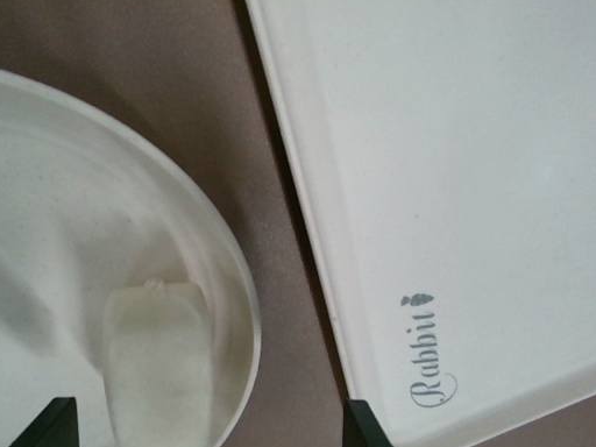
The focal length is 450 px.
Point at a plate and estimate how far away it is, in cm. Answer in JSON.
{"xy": [1, 227], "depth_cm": 15.4}
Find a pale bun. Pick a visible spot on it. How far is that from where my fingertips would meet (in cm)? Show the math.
Where the fingertips would meet: pixel (210, 425), depth ≈ 16.4 cm
Pale bun: pixel (160, 373), depth ≈ 15.6 cm
Ahead = object depth - fingertip depth = 15.6 - 16.4 = -0.8 cm
Right of the fingertips ≈ -1.7 cm
Down from the fingertips ≈ -2.2 cm
Distance = sqrt(ahead^2 + right^2 + down^2) = sqrt((-0.8)^2 + (-1.7)^2 + (-2.2)^2) = 2.9 cm
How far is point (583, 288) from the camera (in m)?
0.23
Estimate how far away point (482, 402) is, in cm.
25.6
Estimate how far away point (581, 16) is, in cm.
15.6
